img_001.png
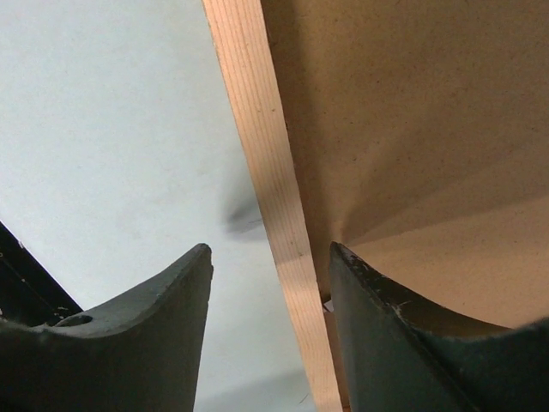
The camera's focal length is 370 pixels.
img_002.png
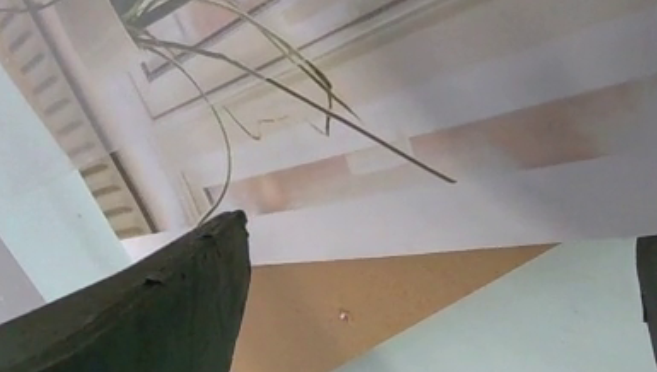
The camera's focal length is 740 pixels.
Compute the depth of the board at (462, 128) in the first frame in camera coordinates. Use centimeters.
13.0 cm

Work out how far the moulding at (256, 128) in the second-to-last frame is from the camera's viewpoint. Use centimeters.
11.1 cm

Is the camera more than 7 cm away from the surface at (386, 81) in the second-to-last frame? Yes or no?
yes

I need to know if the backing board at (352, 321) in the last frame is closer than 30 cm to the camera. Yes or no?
yes

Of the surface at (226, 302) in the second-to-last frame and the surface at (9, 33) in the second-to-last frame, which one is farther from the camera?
the surface at (226, 302) in the second-to-last frame

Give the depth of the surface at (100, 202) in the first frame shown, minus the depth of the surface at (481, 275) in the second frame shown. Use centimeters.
-3.8 cm

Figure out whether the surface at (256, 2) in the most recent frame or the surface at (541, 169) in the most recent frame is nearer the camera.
the surface at (541, 169) in the most recent frame

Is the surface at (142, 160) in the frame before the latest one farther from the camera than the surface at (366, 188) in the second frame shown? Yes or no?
no

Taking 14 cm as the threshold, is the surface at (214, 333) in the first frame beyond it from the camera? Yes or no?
yes

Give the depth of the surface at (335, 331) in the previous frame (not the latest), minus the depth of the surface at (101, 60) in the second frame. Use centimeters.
-9.1 cm

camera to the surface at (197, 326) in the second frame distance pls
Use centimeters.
12.5 cm

